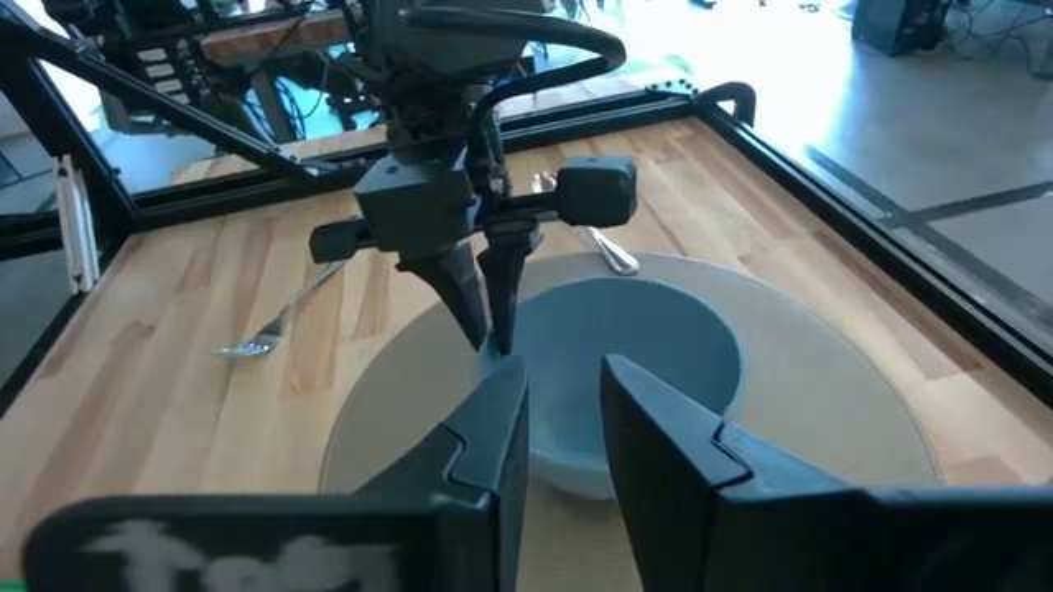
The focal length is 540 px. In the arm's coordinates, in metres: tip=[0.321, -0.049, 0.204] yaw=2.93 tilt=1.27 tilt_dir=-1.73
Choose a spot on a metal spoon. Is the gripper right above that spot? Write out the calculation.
Metal spoon: pixel (622, 263)
Going straight down, the gripper lands: below the image
Error right in the image ≈ 0.044 m
Error up in the image ≈ 0.315 m
Image right, in the arm's axes = (cos(yaw), sin(yaw)) = (cos(2.93), sin(2.93)) = (-0.978, 0.210)
Image up, in the arm's axes = (-sin(yaw), cos(yaw)) = (-0.210, -0.978)
Move = error right * image right + error up * image up = 0.044 * (-0.978, 0.210) + 0.315 * (-0.210, -0.978) = (-0.109, -0.299) m
Target = tip + move = (0.321, -0.049) + (-0.109, -0.299) = (0.212, -0.348) m
Distance to move = sqrt((-0.109)^2 + (-0.299)^2) = 0.318 m
Lined up (within 0.02 m)? 0.318 >= 0.02, so no
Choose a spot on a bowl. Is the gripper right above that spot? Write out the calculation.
Bowl: pixel (598, 318)
Going straight down, the gripper lands: below the image
Error right in the image ≈ 0.013 m
Error up in the image ≈ 0.194 m
Image right, in the arm's axes = (cos(yaw), sin(yaw)) = (cos(2.93), sin(2.93)) = (-0.978, 0.210)
Image up, in the arm's axes = (-sin(yaw), cos(yaw)) = (-0.210, -0.978)
Move = error right * image right + error up * image up = 0.013 * (-0.978, 0.210) + 0.194 * (-0.210, -0.978) = (-0.053, -0.187) m
Target = tip + move = (0.321, -0.049) + (-0.053, -0.187) = (0.268, -0.236) m
Distance to move = sqrt((-0.053)^2 + (-0.187)^2) = 0.194 m
Lined up (within 0.02 m)? 0.194 >= 0.02, so no
